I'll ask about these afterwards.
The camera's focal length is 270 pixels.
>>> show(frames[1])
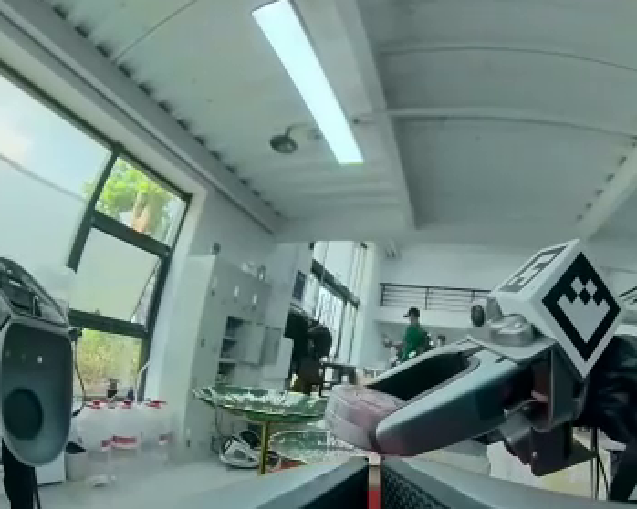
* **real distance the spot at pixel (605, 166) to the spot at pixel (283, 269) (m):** 3.98
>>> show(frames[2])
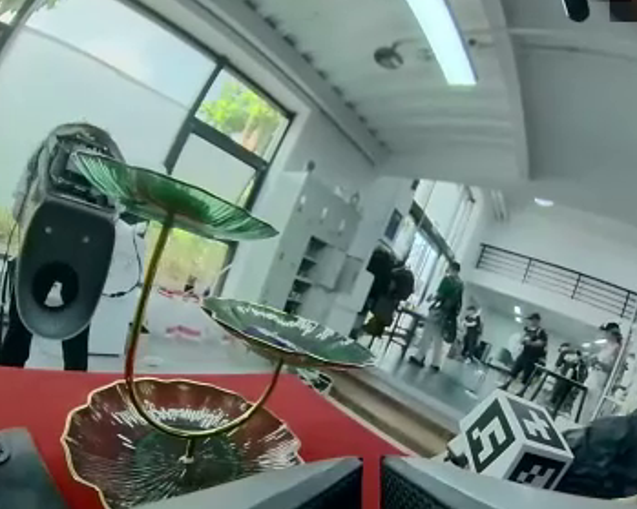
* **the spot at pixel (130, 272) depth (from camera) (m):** 1.81
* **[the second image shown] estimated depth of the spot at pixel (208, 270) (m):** 2.98
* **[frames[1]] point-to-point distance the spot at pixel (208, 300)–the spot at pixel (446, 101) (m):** 2.49
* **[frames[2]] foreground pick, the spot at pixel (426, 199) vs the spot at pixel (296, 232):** spot at pixel (296, 232)
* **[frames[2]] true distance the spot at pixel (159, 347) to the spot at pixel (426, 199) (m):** 3.96
